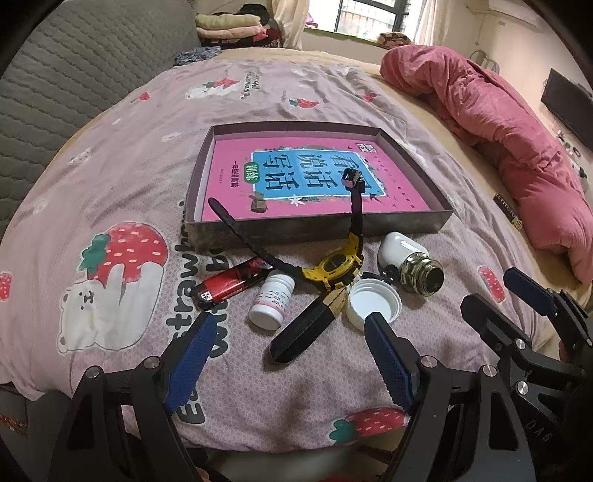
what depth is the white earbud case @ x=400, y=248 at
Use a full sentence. Seen from the camera, the white earbud case @ x=400, y=248 lies at a depth of 22.0cm.
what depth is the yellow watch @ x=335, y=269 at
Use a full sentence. Seen from the camera, the yellow watch @ x=335, y=269 lies at a depth of 20.4cm.
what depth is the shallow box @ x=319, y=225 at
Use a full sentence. Seen from the camera, the shallow box @ x=319, y=225 lies at a depth of 21.2cm.
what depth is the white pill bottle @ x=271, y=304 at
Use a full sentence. Seen from the camera, the white pill bottle @ x=271, y=304 lies at a depth of 17.2cm.
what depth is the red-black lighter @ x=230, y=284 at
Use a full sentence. Seen from the camera, the red-black lighter @ x=230, y=284 lies at a depth of 19.2cm.
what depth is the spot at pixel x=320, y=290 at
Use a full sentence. Seen from the camera, the spot at pixel x=320, y=290 lies at a depth of 20.5cm.
